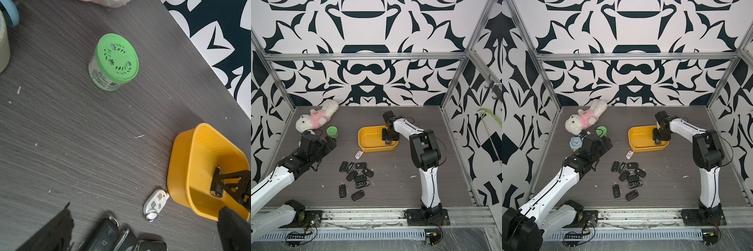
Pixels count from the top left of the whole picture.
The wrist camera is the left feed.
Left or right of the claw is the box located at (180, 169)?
Right
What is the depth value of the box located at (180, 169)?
11.1 inches
